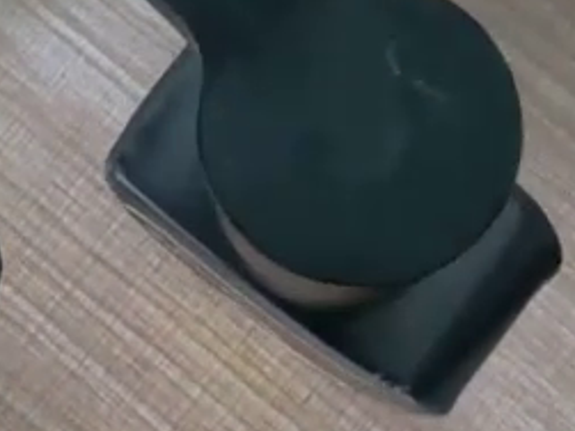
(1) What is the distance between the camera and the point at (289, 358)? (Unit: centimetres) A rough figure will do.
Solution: About 20 cm from the camera.
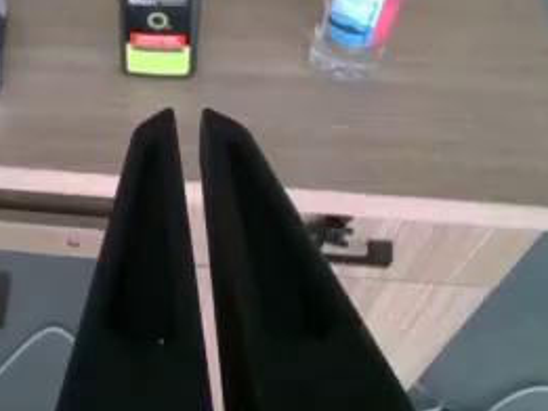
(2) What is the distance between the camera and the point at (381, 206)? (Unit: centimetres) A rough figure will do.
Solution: About 55 cm from the camera.
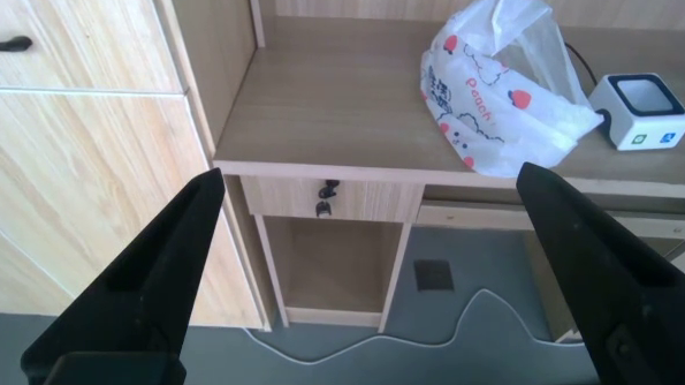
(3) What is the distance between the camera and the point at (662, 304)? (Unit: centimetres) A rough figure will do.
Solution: About 7 cm from the camera.
